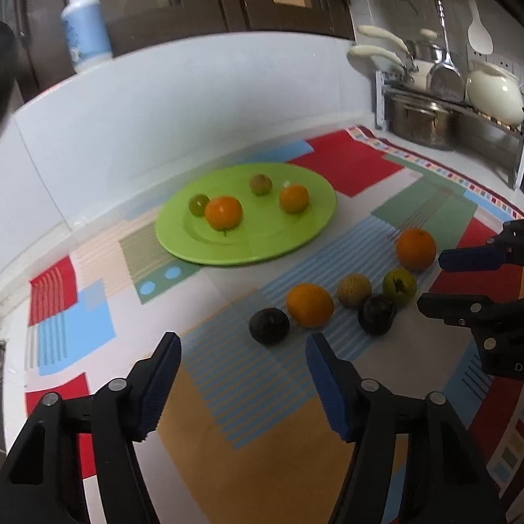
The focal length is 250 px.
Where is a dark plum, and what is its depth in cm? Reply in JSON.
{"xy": [268, 325], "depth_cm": 16.3}
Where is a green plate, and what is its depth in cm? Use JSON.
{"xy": [173, 238], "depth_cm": 26.1}
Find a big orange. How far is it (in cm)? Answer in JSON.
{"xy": [416, 249], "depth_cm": 17.4}
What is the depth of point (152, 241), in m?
0.29
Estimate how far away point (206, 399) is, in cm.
15.3
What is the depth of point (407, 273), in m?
0.16
